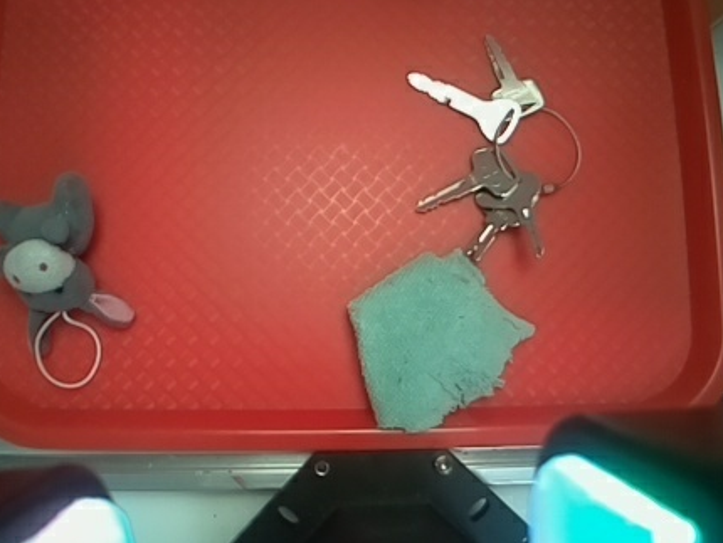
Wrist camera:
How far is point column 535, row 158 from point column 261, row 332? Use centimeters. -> 17.3 cm.
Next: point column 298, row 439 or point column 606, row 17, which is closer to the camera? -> Point column 298, row 439.
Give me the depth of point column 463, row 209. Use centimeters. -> 29.8 cm.
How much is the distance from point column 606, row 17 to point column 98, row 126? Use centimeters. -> 28.8 cm.
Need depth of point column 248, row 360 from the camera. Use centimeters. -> 28.1 cm.
